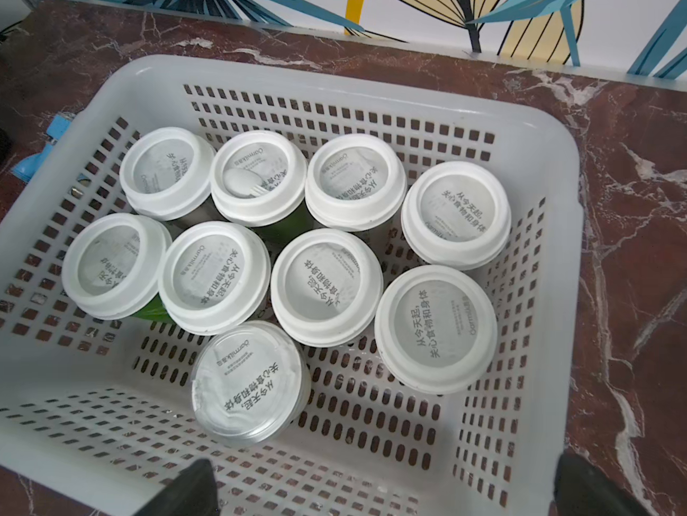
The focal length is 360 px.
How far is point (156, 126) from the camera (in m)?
0.305
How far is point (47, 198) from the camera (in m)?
0.247
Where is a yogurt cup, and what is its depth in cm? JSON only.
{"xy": [433, 313], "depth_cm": 22.0}
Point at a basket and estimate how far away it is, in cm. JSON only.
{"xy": [398, 492], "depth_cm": 22.7}
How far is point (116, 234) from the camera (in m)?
0.259
